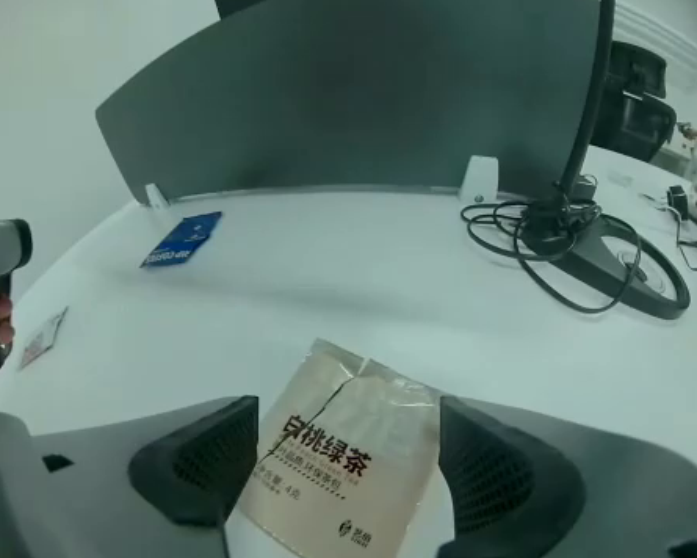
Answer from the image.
Which is the more faraway one, the spot at 447,209 or the beige tea packet at 345,478? The spot at 447,209
whether the dark divider panel at 362,74 is farther from the viewer than the spot at 329,304
Write 1 for yes and 0 for no. 1
From this vantage point, how far off is the spot at 536,181? A rough figure will do. 228 millimetres
How far is the spot at 415,256 from me, looking through this camera? A rough figure will do. 204 millimetres
distance camera the spot at 481,160
A rough figure will do. 229 millimetres
What's the additional depth of the spot at 288,245 compared with the spot at 342,387? A rough figure will do. 111 millimetres
